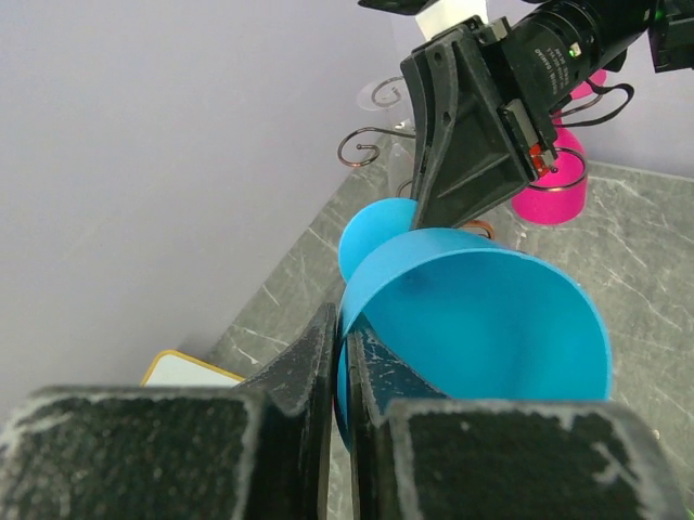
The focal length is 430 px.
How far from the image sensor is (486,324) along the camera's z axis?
0.173 m

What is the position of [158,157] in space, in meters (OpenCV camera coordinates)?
(-0.248, -0.140, 0.560)

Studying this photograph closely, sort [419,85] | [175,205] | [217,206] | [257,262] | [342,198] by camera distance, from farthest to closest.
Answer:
1. [342,198]
2. [257,262]
3. [217,206]
4. [175,205]
5. [419,85]

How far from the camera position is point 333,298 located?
74.2 cm

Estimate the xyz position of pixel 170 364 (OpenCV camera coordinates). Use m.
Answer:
(-0.247, 0.144, 0.597)

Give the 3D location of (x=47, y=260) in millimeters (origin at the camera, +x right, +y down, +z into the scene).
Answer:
(-350, -3, 492)

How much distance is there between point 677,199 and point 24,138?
89.4cm

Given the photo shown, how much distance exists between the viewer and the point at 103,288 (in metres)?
0.559

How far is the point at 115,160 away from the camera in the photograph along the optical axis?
0.517 m

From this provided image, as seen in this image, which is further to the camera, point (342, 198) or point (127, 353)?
point (342, 198)

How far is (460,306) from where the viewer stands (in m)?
0.179

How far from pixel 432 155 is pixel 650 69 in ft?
1.970

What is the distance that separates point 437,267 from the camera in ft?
0.604

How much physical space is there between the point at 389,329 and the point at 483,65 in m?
0.156

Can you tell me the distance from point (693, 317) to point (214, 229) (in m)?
0.696

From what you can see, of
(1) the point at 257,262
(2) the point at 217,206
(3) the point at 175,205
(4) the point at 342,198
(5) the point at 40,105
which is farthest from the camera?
(4) the point at 342,198

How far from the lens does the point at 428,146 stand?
26.9 centimetres

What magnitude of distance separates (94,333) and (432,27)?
0.556m

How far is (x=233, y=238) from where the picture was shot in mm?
713

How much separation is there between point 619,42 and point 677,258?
1.621ft

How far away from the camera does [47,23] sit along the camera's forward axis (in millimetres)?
421

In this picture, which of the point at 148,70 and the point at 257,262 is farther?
the point at 257,262
